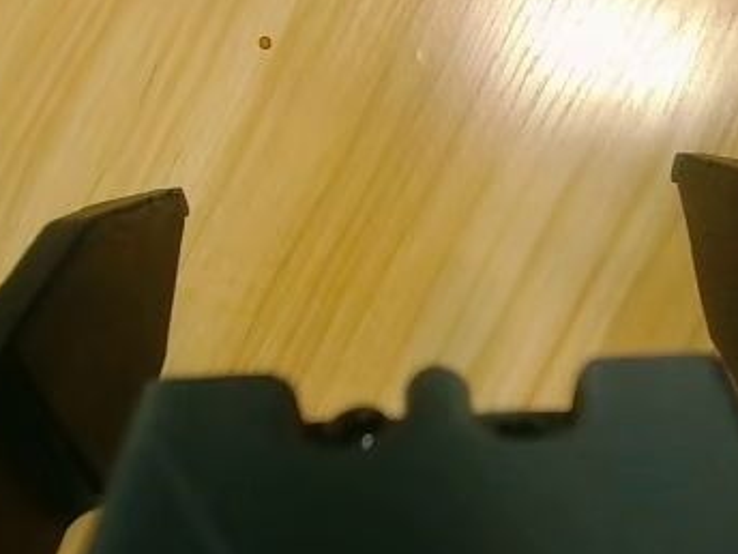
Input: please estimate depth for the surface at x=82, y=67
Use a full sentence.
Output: The surface at x=82, y=67 sits 0.188 meters from the camera.
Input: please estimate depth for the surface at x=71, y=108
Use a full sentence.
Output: The surface at x=71, y=108 sits 0.190 meters from the camera.
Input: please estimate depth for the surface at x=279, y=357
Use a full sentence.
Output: The surface at x=279, y=357 sits 0.199 meters from the camera.
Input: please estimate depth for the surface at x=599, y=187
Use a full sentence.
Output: The surface at x=599, y=187 sits 0.192 meters from the camera.
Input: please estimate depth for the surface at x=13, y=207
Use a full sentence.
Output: The surface at x=13, y=207 sits 0.194 meters from the camera.
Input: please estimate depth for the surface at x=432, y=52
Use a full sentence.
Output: The surface at x=432, y=52 sits 0.187 meters from the camera.
